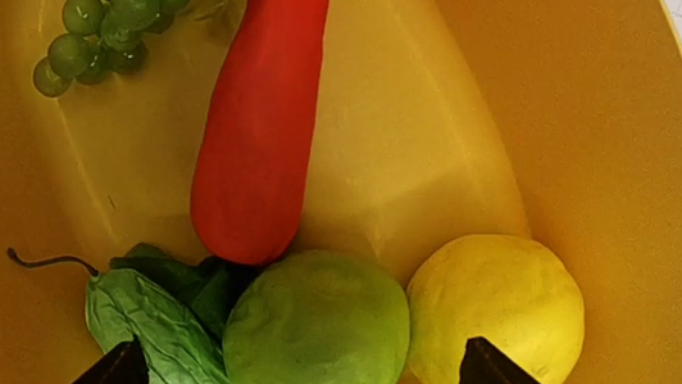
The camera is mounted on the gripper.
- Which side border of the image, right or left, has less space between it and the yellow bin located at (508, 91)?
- right
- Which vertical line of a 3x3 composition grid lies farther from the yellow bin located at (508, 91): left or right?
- left
